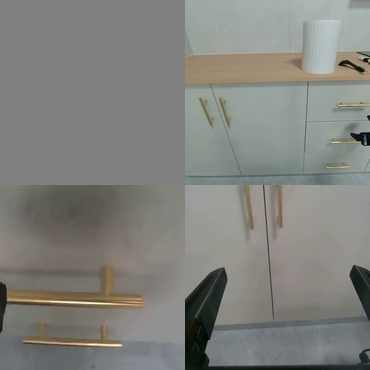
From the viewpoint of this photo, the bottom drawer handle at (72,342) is 40.5 cm away.
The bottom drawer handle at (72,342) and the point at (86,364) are 19.3 cm apart.
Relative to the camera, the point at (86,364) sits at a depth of 57.6 cm.
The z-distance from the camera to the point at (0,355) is 58.9 cm.
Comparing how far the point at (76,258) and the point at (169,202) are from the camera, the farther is the point at (76,258).
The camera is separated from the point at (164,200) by 15.2 cm.
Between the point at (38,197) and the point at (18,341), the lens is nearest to the point at (38,197).
